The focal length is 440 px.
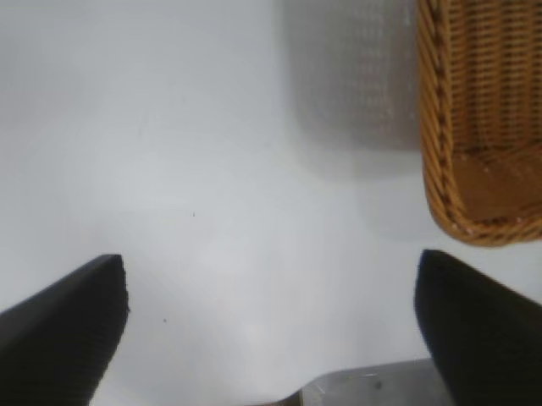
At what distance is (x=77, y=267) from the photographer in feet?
1.080

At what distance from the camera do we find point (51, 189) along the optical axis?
31.1 centimetres

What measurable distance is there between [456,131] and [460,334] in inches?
8.86

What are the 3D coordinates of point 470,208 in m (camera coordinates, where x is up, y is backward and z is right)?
(-0.010, -0.255, 0.112)

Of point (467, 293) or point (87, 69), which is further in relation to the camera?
point (87, 69)

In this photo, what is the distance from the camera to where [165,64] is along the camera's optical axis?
0.292 meters

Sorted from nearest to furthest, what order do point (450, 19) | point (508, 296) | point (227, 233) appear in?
point (508, 296) → point (450, 19) → point (227, 233)

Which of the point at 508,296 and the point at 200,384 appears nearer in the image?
the point at 508,296

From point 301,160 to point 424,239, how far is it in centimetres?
11.7

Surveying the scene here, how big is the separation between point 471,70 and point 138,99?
0.726 ft

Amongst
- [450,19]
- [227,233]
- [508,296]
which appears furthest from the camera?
[227,233]

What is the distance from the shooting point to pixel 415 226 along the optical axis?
33.7 cm

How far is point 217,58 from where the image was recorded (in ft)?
0.962

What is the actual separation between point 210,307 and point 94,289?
0.824 feet

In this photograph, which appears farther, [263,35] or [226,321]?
[226,321]

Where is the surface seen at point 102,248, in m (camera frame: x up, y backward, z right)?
(-0.042, -0.326, -0.129)

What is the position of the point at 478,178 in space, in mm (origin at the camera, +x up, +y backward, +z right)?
(8, -293, 134)

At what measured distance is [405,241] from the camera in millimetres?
340

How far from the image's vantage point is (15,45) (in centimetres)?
28.3

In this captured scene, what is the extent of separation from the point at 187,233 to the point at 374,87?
17.1 centimetres

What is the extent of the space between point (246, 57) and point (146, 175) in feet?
0.355

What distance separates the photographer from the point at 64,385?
0.092m

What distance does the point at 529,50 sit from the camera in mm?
287
